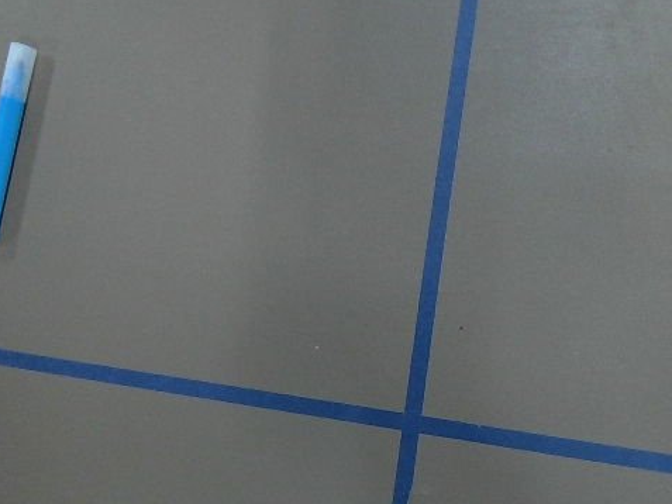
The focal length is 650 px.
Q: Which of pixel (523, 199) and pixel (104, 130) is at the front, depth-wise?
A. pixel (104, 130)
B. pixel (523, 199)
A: B
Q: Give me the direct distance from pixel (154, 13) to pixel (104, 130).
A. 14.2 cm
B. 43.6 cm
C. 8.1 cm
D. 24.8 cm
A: C
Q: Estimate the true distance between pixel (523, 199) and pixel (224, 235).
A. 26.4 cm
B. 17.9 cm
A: B
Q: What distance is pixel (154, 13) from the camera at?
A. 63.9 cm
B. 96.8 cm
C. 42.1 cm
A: C
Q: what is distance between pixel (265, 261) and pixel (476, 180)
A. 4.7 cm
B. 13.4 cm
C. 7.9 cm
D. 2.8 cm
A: B
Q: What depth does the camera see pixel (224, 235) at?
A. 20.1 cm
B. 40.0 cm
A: B
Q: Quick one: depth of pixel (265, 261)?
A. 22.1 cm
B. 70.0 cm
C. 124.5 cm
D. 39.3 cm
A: D
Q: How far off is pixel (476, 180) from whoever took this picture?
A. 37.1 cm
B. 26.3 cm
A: A
